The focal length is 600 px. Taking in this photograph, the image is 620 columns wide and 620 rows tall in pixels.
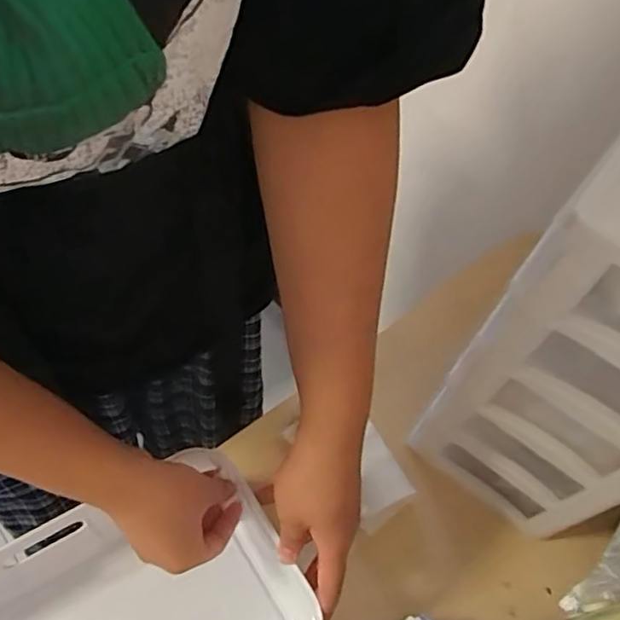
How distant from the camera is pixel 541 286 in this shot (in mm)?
352

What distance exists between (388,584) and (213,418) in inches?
8.77

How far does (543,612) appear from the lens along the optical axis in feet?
1.62

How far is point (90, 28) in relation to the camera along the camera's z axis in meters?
0.20

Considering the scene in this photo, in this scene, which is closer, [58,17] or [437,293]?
[58,17]

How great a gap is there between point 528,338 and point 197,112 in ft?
0.77

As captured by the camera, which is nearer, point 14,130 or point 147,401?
point 14,130

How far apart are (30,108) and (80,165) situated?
41 millimetres

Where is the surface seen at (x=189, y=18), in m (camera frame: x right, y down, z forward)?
(-0.043, -0.099, 0.216)

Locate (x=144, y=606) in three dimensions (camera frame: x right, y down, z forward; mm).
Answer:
(-135, 243, 453)

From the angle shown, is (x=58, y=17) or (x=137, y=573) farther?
(x=137, y=573)

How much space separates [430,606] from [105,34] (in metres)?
0.47

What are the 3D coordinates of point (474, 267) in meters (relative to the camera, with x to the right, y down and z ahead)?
(0.193, -0.046, 0.748)

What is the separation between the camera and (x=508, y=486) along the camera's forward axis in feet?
1.71

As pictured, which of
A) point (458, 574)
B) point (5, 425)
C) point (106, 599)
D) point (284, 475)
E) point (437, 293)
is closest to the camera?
point (5, 425)

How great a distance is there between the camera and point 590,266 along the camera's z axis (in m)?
0.32

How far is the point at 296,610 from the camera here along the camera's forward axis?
0.46 meters

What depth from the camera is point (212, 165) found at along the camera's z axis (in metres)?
0.39

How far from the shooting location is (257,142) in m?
0.35

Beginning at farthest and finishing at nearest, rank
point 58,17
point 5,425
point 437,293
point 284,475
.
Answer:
point 437,293 → point 284,475 → point 5,425 → point 58,17

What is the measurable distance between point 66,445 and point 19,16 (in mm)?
223

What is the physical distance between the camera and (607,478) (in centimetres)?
41.6

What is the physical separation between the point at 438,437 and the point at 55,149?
1.247 feet
